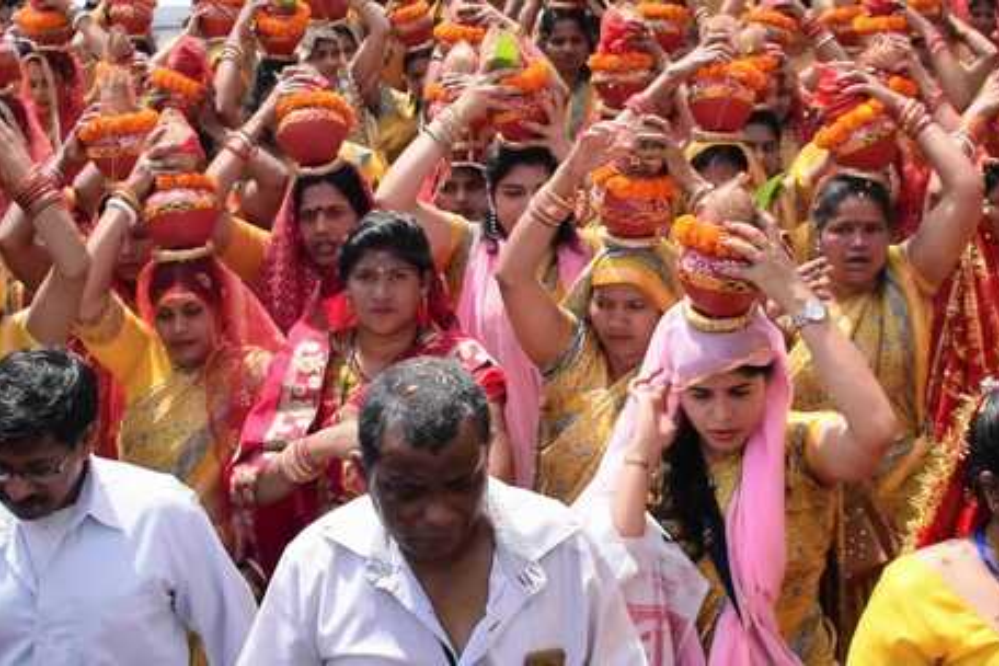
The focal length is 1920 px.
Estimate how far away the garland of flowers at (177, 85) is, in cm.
699.2
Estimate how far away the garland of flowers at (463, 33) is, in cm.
746.3
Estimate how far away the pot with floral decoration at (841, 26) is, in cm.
828.1
